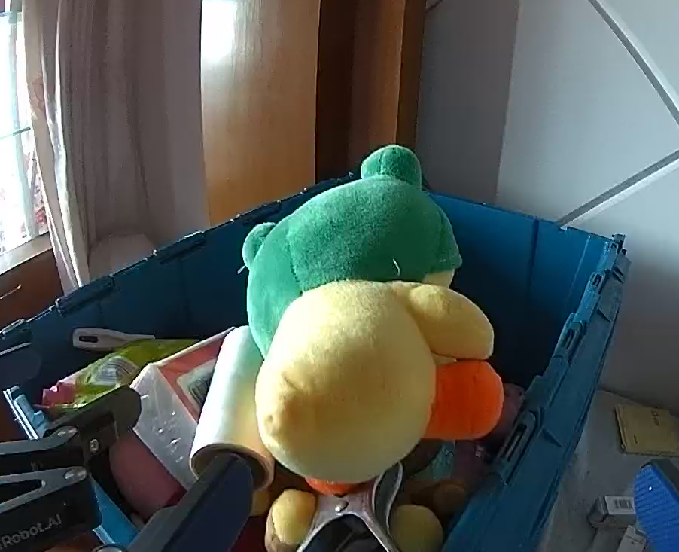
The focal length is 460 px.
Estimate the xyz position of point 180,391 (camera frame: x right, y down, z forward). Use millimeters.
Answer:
(-96, 64, 255)

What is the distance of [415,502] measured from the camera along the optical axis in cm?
23.1

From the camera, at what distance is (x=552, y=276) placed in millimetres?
562

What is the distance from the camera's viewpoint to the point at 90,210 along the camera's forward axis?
125.3 cm

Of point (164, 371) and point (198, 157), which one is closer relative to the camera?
point (164, 371)

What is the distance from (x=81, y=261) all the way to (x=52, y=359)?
0.888m

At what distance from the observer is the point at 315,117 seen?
0.688 meters

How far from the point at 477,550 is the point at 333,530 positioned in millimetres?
67

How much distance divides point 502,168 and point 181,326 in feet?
1.716

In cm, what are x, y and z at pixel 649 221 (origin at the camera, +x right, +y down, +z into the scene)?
(44.4, -9.2, 56.3)

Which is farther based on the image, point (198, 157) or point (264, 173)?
point (198, 157)

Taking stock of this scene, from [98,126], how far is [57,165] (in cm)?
23.9

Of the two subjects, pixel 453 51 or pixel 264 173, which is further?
pixel 264 173

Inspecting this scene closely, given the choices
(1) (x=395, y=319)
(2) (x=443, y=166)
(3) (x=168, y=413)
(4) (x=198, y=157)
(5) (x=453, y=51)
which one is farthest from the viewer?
(4) (x=198, y=157)

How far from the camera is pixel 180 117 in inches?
46.74

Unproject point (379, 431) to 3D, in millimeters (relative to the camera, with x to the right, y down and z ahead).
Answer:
(13, 53, 153)

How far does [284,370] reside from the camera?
0.153 meters

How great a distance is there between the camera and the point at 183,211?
51.76 inches

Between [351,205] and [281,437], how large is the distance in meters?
0.121

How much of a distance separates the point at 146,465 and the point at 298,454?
7.52 inches

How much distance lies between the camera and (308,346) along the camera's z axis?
0.524 ft

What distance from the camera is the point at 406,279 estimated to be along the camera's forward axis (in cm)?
20.3

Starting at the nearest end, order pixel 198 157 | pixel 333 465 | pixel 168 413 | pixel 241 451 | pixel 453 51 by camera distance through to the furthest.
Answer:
pixel 333 465 < pixel 241 451 < pixel 168 413 < pixel 453 51 < pixel 198 157
